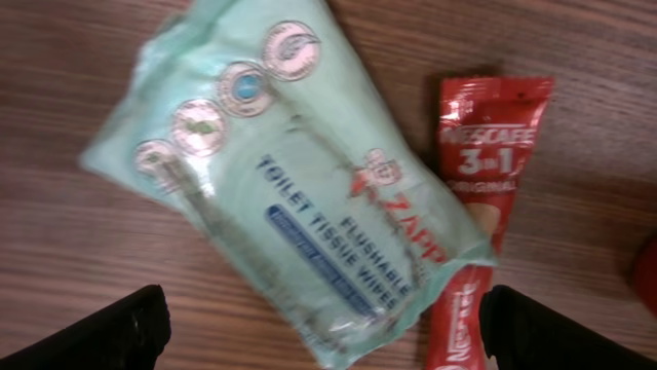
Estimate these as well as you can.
Depth of point <518, 299> from the viewer?
[A] 8.2 centimeters
[B] 4.5 centimeters
[C] 14.9 centimeters
[A] 8.2 centimeters
Which of point <315, 232> and point <577, 61> is at the greater distance from the camera?
[A] point <315, 232>
[B] point <577, 61>
[B] point <577, 61>
What's the distance from my viewpoint to point <369, 189>?
[A] 1.1 centimeters
[B] 9.4 centimeters
[C] 4.6 centimeters
[D] 2.3 centimeters
[B] 9.4 centimeters
depth of point <391, 273>
[A] 5.3 centimeters
[B] 9.8 centimeters
[B] 9.8 centimeters
